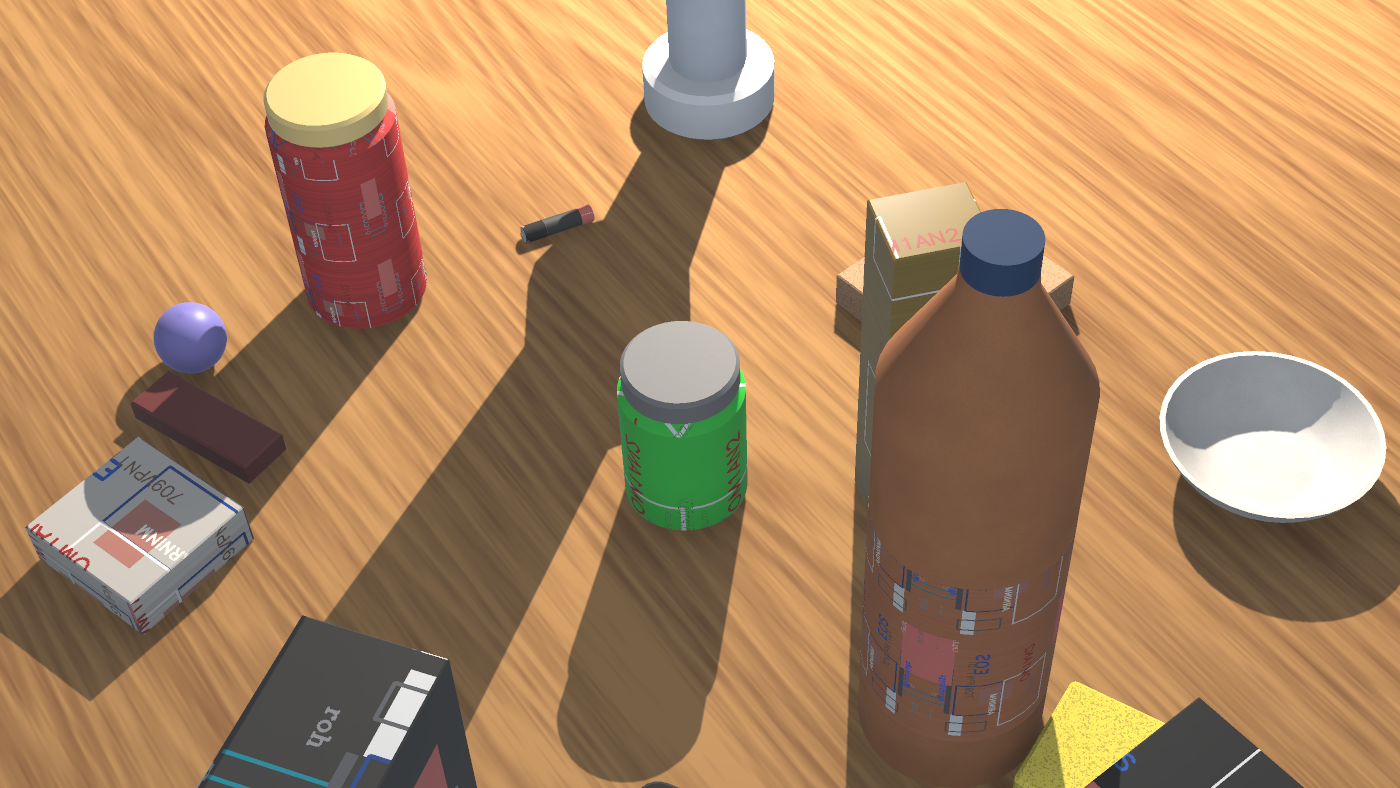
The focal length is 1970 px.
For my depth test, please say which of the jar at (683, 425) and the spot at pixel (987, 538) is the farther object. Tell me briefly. The jar at (683, 425).
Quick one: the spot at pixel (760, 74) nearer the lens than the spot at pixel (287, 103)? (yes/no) no
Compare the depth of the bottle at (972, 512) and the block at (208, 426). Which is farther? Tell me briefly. the block
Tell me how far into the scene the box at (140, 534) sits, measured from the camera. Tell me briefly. 99.9 cm.
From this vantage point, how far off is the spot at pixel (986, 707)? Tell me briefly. It's roughly 87.0 cm from the lens.
